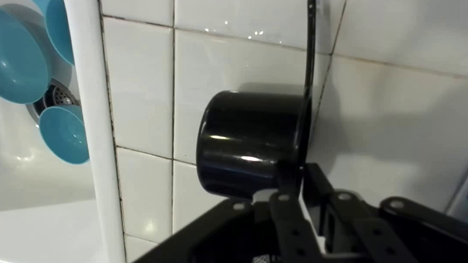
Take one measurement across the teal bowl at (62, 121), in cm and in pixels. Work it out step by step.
Actual span: about 9.6 cm
Edges: (58, 105), (67, 161)
Apparent span = sqrt((67 - 58)^2 + (161 - 105)^2) = 57 px
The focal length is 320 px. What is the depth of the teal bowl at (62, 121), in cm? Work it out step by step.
Distance = focal length * actual span / apparent span = 320 * 9.6 / 57 = 53.9 cm
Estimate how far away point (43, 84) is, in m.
0.485
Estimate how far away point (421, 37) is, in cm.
18.9
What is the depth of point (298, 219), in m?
0.107
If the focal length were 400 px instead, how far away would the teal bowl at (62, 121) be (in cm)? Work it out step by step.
Distance = focal length * actual span / apparent span = 400 * 9.6 / 57 = 67.4 cm
